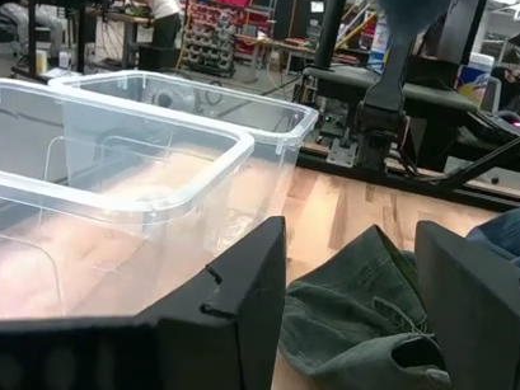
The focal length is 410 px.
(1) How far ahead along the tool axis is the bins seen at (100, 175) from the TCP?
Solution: 321mm.
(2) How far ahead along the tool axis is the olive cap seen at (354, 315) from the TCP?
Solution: 204mm.
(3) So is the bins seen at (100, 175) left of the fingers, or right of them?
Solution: Left.
